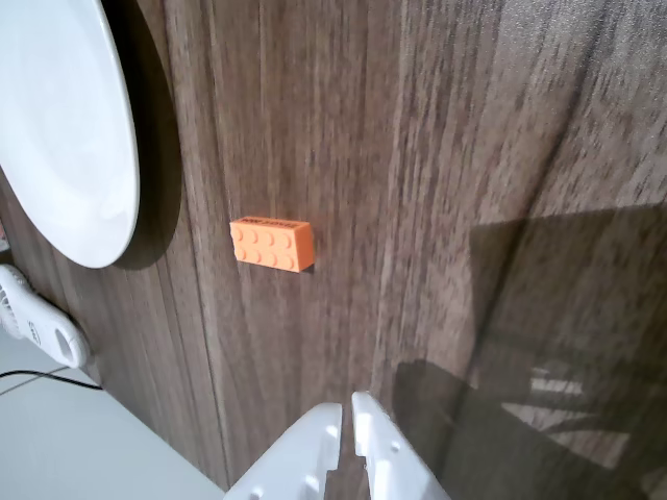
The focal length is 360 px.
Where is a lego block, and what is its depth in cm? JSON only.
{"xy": [272, 243], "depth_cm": 14.1}
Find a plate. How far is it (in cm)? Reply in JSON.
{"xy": [63, 135], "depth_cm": 23.4}
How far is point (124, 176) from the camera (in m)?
0.18
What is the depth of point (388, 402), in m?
0.15
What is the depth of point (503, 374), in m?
0.12
